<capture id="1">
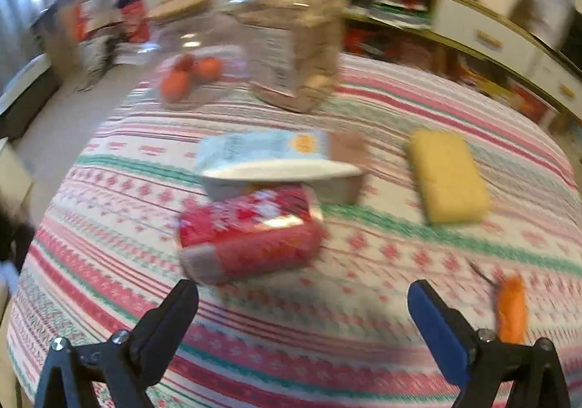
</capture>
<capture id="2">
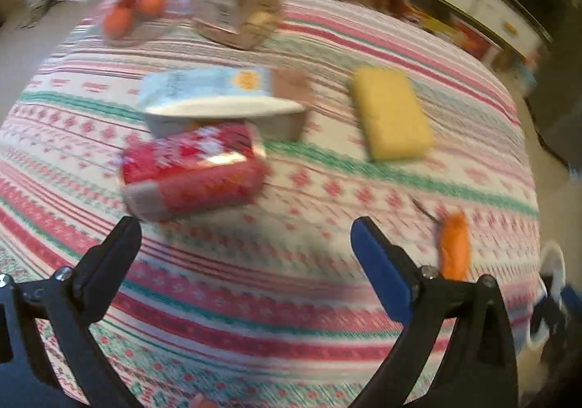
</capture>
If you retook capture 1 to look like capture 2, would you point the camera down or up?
down

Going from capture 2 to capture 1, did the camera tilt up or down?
up

